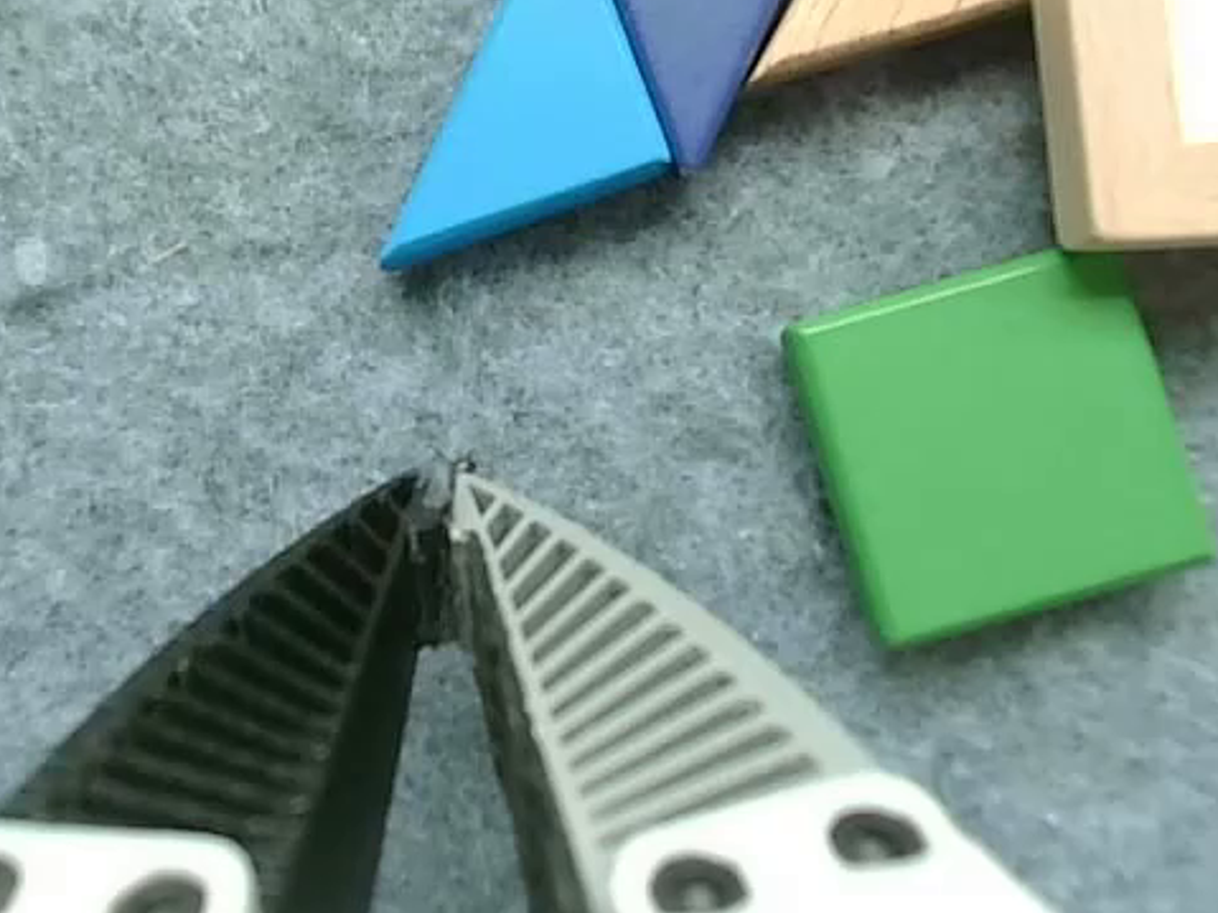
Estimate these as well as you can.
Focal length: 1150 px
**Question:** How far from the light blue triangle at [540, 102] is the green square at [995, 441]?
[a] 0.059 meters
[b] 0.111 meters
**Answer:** [a]

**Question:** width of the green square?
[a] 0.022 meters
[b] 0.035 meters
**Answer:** [b]

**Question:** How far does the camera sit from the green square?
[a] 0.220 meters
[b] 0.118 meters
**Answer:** [b]

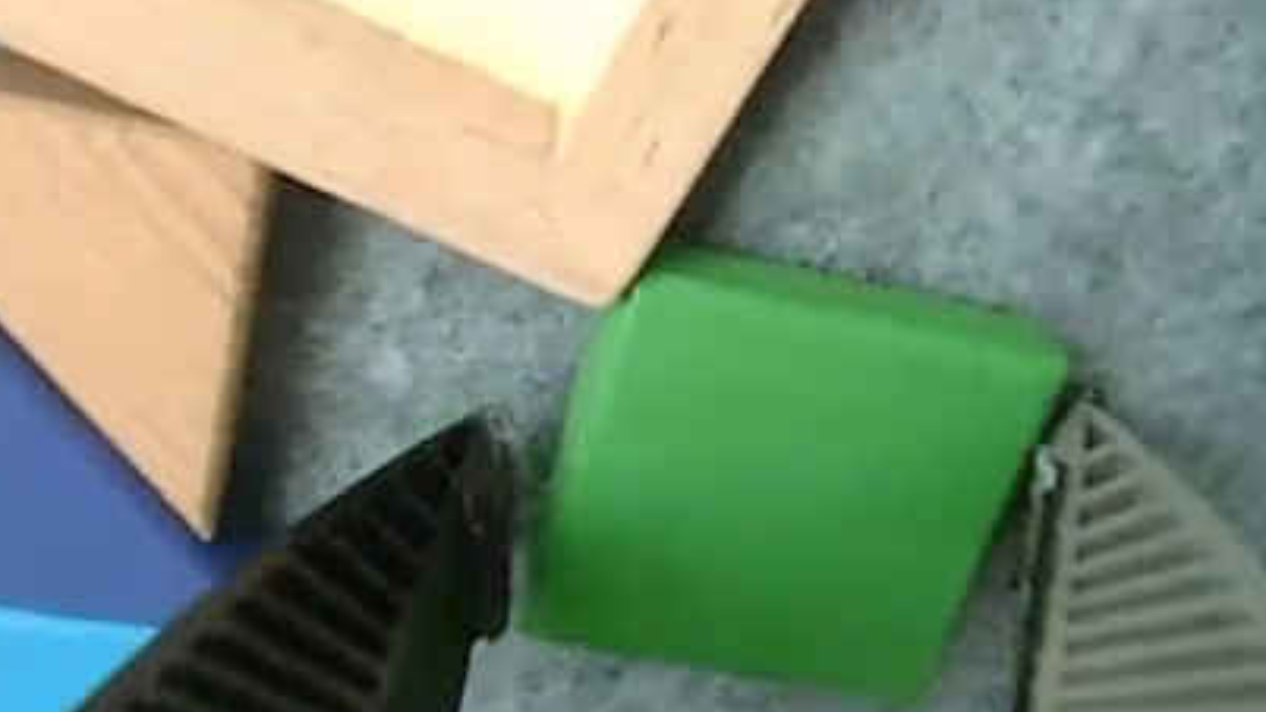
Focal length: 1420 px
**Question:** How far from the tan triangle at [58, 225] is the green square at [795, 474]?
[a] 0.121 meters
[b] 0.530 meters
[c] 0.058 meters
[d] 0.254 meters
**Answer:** [c]

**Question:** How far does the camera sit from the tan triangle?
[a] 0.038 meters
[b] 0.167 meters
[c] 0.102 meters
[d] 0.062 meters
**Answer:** [c]

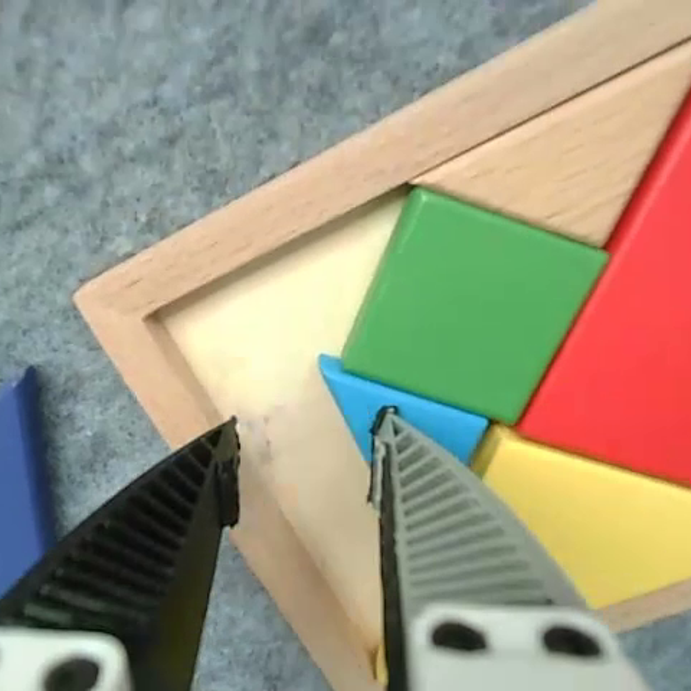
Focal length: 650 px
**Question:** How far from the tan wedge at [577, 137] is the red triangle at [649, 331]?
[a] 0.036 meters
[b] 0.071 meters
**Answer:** [a]

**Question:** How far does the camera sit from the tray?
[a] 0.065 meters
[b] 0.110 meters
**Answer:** [b]

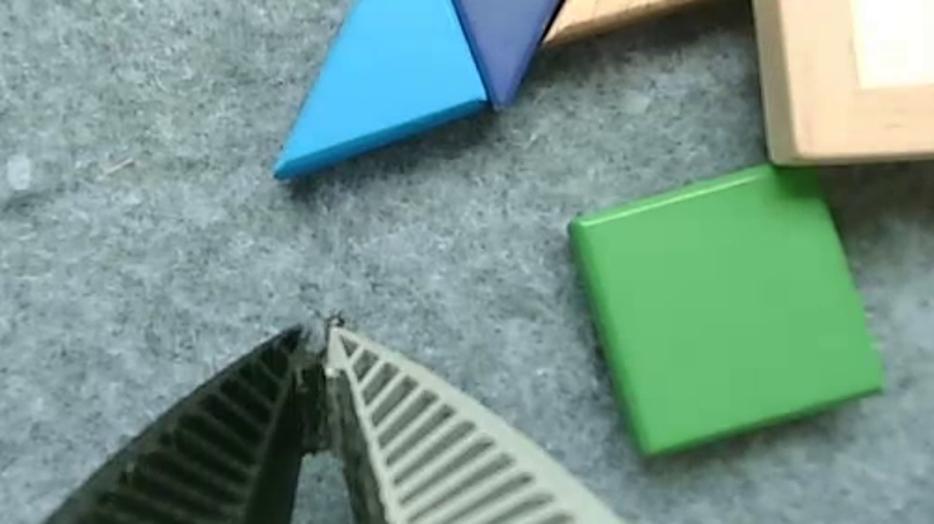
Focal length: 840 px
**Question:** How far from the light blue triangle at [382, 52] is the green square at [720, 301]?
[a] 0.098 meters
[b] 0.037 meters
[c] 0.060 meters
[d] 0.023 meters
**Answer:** [c]

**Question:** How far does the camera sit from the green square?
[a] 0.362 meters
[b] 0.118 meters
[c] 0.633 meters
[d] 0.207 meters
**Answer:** [b]

